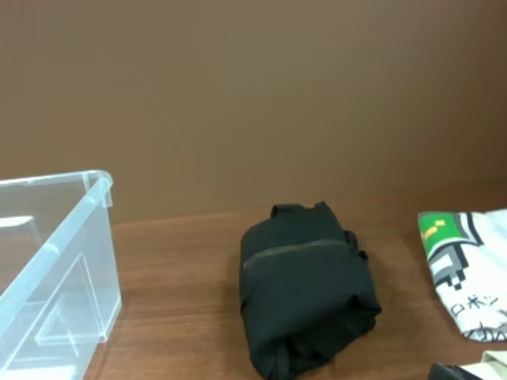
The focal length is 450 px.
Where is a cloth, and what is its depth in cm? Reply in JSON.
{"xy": [309, 302], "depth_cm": 32.0}
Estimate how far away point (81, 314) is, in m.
0.359
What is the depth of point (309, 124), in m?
0.579
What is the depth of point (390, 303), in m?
0.402
